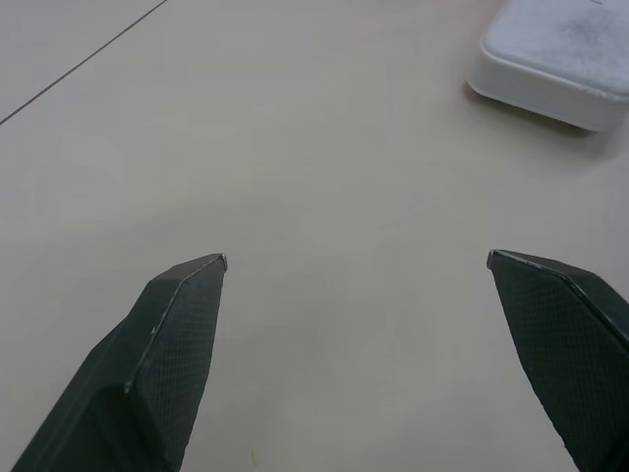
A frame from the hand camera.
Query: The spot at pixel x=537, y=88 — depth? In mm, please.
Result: 187
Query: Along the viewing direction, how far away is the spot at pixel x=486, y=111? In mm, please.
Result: 212
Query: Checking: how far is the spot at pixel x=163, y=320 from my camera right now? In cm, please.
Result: 6.5
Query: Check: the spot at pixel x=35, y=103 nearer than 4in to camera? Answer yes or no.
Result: No.
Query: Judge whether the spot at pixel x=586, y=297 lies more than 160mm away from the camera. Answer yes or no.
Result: No.
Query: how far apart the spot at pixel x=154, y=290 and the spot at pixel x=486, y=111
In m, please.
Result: 0.204
